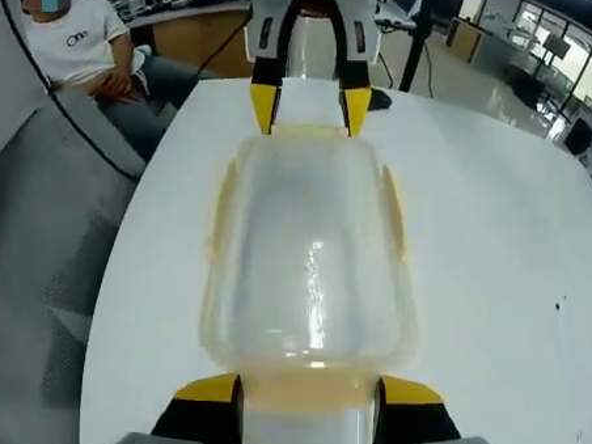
<question>What's the distance to the surface at 498,94 from the camera position?</question>
<answer>about 2.797 m</answer>
<question>Tell me how far into the scene the surface at 115,427 sits, measured from the camera.</question>
<answer>about 0.159 m</answer>
<question>In terms of distance to the camera, which is greater: the surface at 328,98 or the surface at 153,181?</question>
<answer>the surface at 328,98</answer>
<question>Is the surface at 351,100 further back in the scene than the surface at 118,304? Yes or no?</question>
<answer>no</answer>
<question>What is the Euclidean distance between the surface at 351,100 and the surface at 498,94?</question>
<answer>about 4.179 m</answer>
<question>Estimate depth: the surface at 119,58.</question>
<answer>about 0.789 m</answer>
